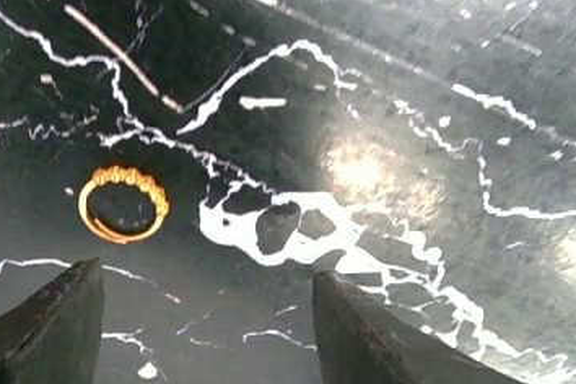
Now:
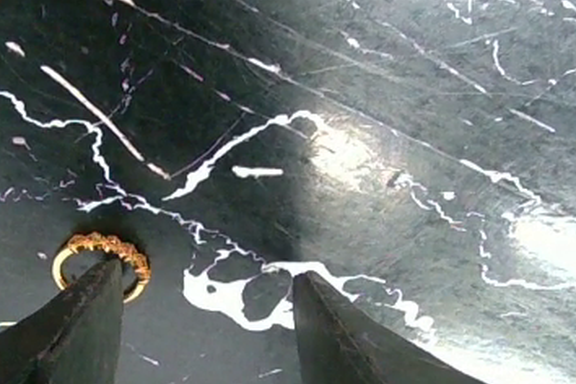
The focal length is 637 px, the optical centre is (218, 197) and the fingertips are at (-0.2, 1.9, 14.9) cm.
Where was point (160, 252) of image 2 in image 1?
[176, 184]
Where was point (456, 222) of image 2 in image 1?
[454, 149]
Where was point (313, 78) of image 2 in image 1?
[308, 10]
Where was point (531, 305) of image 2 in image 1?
[535, 234]
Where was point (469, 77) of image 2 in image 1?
[453, 3]
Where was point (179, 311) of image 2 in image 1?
[197, 245]
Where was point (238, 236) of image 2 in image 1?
[248, 167]
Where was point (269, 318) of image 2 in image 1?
[282, 251]
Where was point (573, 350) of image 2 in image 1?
out of view
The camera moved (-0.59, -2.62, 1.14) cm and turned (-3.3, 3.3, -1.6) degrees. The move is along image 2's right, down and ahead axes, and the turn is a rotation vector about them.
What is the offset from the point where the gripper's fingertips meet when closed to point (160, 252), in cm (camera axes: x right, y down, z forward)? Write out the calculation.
Same point in image 1: (176, 184)
Lens distortion: small
With the camera's turn undone = (176, 184) rotated by (3.3, -3.3, 1.6) degrees = (140, 145)
Shift in y = 145 − 252 = -107 px
Pixels from centre = 145 − 197 = -52 px
Depth = (focal length × move down − pixels from centre × move ahead) ÷ shift = (637 × (-2.62) − (-52) × 1.14) ÷ (-107) = (-1668.94 − (-59.28)) ÷ (-107) = -1609.66 ÷ (-107) = 15.0 cm
Right of the camera = (x − centre x) × depth ÷ focal length = (160 − 218) × 15.0 ÷ 637 = -1.4 cm
Down from the camera = (y − centre y) × depth ÷ focal length = (252 − 197) × 15.0 ÷ 637 = 1.3 cm
Offset = (right, down, depth) − fingertips = (-1.4, 1.3, 15.0) − (-0.2, 1.9, 14.9) = (-1.2, -0.6, 0.1) cm
Would the fingertips close on that exact spot? maybe
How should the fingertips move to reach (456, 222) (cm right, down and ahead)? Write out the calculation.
Same point in image 1: (454, 149)
Lens distortion: small
With the camera's turn undone = (454, 149) rotated by (3.3, -3.3, 1.6) degrees = (416, 119)
Shift in y = 119 − 222 = -103 px
Pixels from centre = 119 − 197 = -78 px
Depth = (focal length × move down − pixels from centre × move ahead) ÷ shift = (637 × (-2.62) − (-78) × 1.14) ÷ (-103) = (-1668.94 − (-88.92)) ÷ (-103) = -1580.02 ÷ (-103) = 15.3 cm
Right of the camera = (x − centre x) × depth ÷ focal length = (456 − 218) × 15.3 ÷ 637 = 5.7 cm
Down from the camera = (y − centre y) × depth ÷ focal length = (222 − 197) × 15.3 ÷ 637 = 0.6 cm
Offset = (right, down, depth) − fingertips = (5.7, 0.6, 15.3) − (-0.2, 1.9, 14.9) = (5.9, -1.3, 0.4) cm
Would the fingertips close on that exact spot? no
